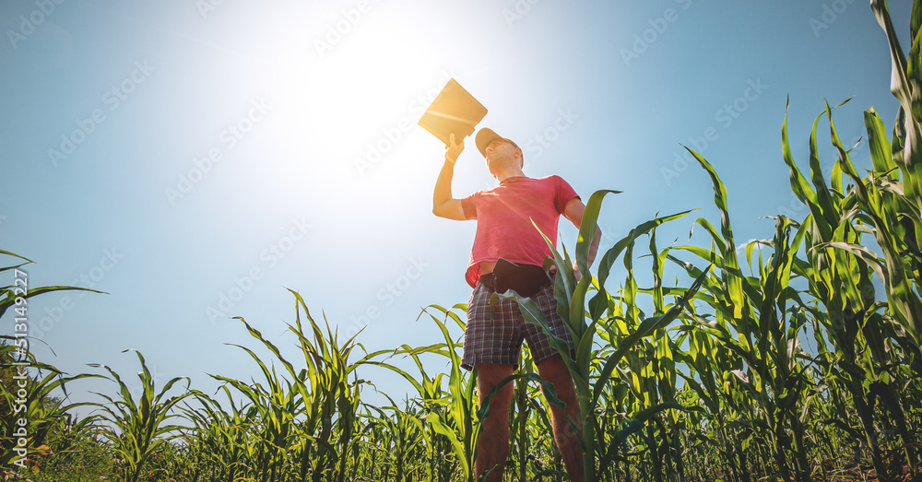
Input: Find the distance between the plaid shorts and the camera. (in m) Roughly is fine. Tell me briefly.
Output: About 1.5 metres.
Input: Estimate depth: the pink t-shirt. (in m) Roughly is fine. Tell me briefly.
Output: Roughly 1.7 metres from the viewpoint.
